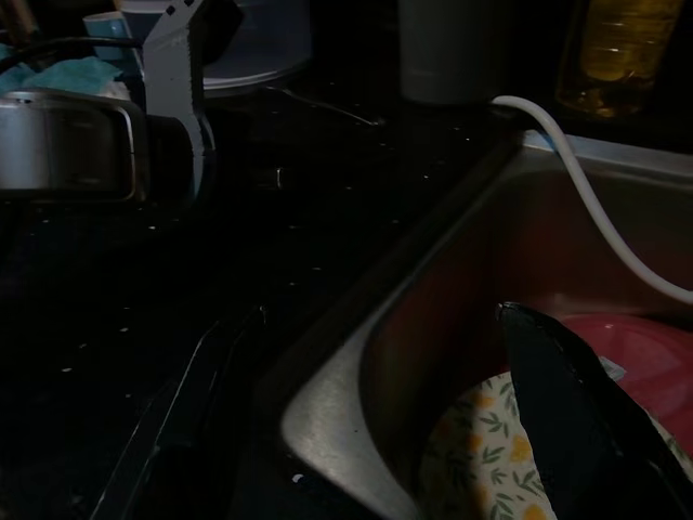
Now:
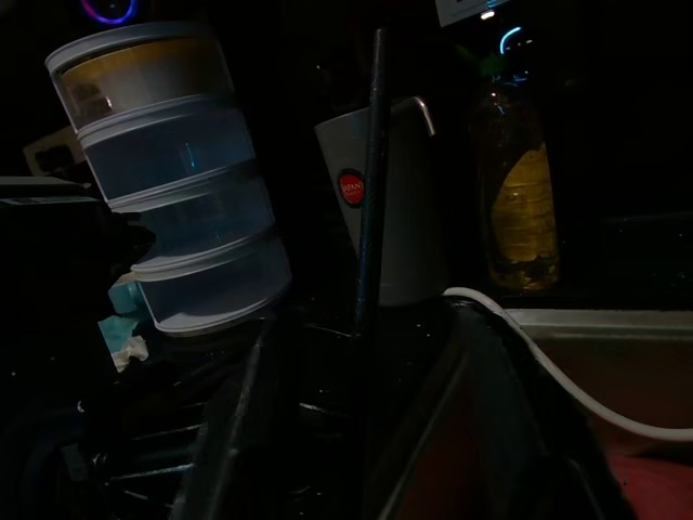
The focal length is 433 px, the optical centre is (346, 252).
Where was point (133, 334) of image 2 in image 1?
[115, 80]
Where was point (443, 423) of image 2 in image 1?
[462, 235]
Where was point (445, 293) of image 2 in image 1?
[495, 100]
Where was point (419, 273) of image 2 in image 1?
[473, 67]
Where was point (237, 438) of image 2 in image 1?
on the gripper
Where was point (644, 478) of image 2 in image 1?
[646, 335]
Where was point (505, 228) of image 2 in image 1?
[600, 28]
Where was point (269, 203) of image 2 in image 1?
out of view
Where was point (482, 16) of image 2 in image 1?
out of view
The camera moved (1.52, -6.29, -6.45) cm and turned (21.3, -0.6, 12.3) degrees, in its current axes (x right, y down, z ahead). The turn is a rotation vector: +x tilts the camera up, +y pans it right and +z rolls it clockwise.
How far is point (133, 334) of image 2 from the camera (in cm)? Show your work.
Same point in image 1: (115, 80)
Lens distortion: small
Corrected for the turn = (115, 80) rotated by (-21.3, 0.6, -12.3) degrees = (120, 297)
Shift in y = 297 - 334 = -37 px
Pixels from centre = 297 - 252 = 45 px
Depth = (focal length * move down - pixels from centre * move ahead) / shift = (433 * (-6.29) - 45 * (-6.45)) / (-37) = (-2723.57 - (-290.25)) / (-37) = -2433.32 / (-37) = 65.8 cm
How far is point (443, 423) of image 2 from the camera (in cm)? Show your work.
Same point in image 1: (462, 235)
Lens distortion: small
Corrected for the turn = (462, 235) rotated by (-21.3, 0.6, -12.3) degrees = (484, 373)
Shift in y = 373 - 423 = -50 px
Pixels from centre = 373 - 252 = 121 px
Depth = (focal length * move down - pixels from centre * move ahead) / shift = (433 * (-6.29) - 121 * (-6.45)) / (-50) = (-2723.57 - (-780.45)) / (-50) = -1943.12 / (-50) = 38.9 cm
